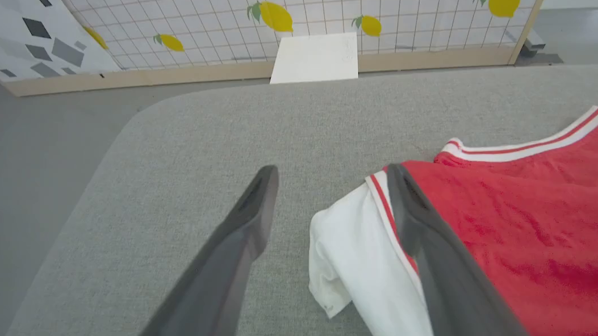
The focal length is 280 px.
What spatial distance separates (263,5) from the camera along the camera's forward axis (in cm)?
71.4

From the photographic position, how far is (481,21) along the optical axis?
0.672m

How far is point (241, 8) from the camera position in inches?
28.62

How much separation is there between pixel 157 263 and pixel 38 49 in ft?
3.651

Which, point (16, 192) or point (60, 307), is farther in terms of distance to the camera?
point (16, 192)

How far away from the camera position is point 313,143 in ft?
0.879

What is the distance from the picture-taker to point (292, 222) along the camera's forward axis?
0.735ft

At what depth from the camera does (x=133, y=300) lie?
22.1 centimetres

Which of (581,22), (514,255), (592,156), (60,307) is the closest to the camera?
(514,255)

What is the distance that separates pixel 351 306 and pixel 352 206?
6.7 cm

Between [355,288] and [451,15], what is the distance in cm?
78.4

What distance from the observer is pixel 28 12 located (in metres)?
0.796

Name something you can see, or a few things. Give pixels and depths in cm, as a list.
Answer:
- lemon-printed grid panel (299, 5): 70.2 cm

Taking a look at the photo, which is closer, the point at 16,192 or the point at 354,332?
the point at 354,332

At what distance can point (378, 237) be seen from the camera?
18.7cm

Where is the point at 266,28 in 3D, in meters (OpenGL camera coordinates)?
(-0.091, 0.397, -0.769)

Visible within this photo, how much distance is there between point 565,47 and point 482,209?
1.026 meters

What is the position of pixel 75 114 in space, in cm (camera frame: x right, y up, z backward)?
(-80.1, 19.2, -102.2)
